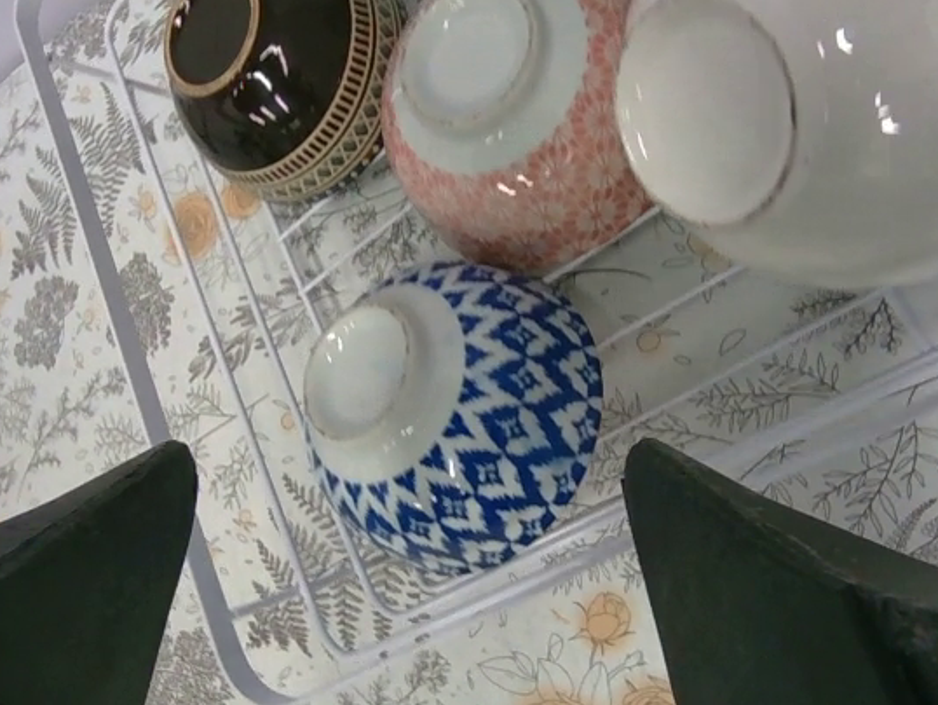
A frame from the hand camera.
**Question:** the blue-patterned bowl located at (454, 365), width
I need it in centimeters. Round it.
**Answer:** 10 cm

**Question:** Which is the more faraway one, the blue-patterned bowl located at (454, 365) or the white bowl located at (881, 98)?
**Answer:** The blue-patterned bowl

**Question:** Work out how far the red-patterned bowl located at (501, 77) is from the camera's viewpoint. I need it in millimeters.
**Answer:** 229 mm

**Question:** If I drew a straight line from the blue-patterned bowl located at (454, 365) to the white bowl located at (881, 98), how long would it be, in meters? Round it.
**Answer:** 0.13 m

